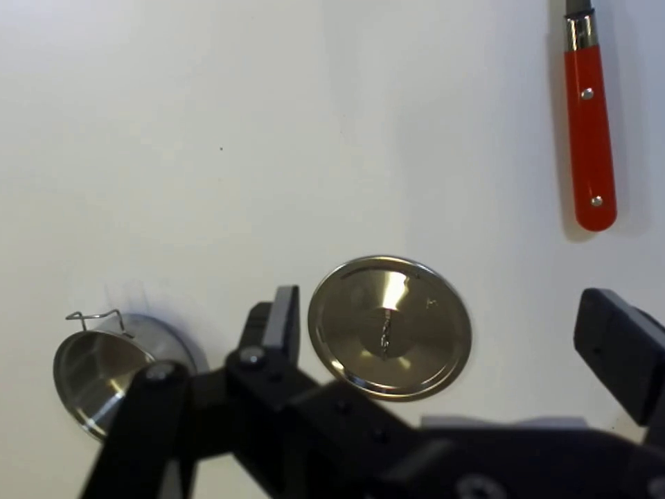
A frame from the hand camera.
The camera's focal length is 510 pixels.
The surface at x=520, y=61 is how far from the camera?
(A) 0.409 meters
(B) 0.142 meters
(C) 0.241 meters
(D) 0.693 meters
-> C
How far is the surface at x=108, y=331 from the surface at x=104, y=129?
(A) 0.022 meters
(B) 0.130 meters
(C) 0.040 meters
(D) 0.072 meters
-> B
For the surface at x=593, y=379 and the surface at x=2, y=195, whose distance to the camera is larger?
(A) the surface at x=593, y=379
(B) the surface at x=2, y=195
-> B
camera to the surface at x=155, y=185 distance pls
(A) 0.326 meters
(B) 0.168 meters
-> A
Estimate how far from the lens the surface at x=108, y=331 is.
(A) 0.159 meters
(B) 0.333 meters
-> B
